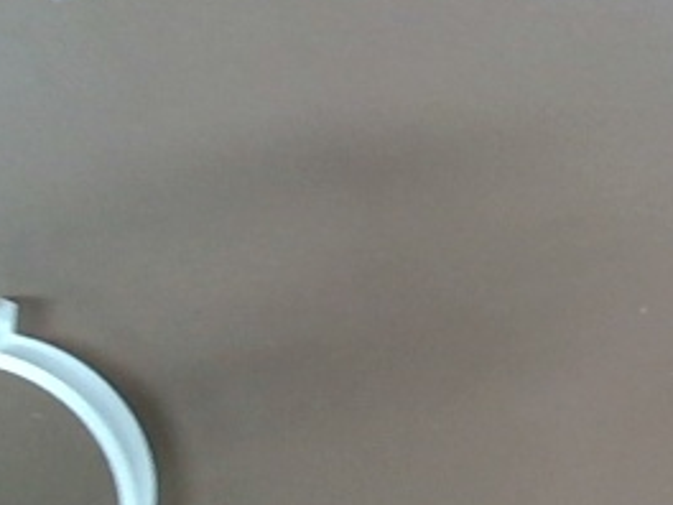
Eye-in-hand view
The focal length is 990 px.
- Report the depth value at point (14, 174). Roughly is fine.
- The depth is 50 cm.
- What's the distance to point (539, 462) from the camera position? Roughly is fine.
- It's 49 cm away.
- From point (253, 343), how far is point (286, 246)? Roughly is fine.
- Straight line: 5 cm.
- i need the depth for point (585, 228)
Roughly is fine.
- Its depth is about 45 cm.
